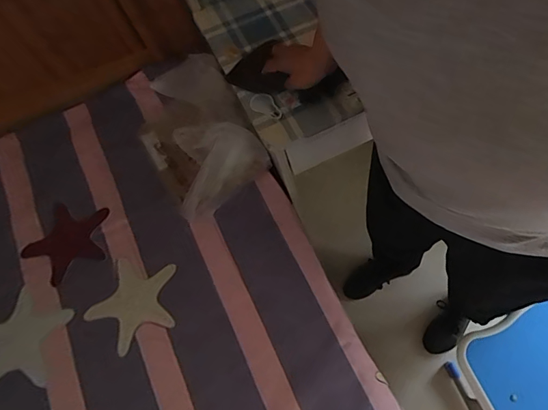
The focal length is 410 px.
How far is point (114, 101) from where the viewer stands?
1116 millimetres

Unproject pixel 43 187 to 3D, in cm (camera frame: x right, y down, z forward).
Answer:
(-46.3, -4.2, 96.4)

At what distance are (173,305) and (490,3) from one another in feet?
2.516

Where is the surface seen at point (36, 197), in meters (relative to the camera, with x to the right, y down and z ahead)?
(-0.469, -0.021, 0.953)

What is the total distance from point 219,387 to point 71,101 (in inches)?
28.93

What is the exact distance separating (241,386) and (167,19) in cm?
79.1

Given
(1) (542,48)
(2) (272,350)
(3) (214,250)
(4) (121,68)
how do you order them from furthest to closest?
(4) (121,68) → (3) (214,250) → (2) (272,350) → (1) (542,48)

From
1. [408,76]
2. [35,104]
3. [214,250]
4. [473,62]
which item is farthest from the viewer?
[35,104]

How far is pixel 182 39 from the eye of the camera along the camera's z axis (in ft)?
3.391

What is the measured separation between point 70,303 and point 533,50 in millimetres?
867

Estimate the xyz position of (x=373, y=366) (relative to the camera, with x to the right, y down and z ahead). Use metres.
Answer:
(0.180, 0.283, 0.716)

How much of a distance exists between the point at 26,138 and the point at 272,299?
2.152ft

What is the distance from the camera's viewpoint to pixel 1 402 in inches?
31.37

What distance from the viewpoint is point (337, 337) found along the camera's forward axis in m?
0.730

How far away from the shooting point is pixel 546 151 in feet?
0.592

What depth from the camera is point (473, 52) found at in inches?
7.40

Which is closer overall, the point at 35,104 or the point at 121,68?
the point at 35,104

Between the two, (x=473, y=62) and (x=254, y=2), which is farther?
(x=254, y=2)

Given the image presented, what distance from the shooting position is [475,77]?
193mm

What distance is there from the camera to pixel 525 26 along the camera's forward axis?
16.0 centimetres

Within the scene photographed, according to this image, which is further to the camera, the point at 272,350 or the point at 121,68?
the point at 121,68

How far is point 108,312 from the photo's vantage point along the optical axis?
83.0 cm

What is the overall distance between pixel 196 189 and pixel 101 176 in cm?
28.0
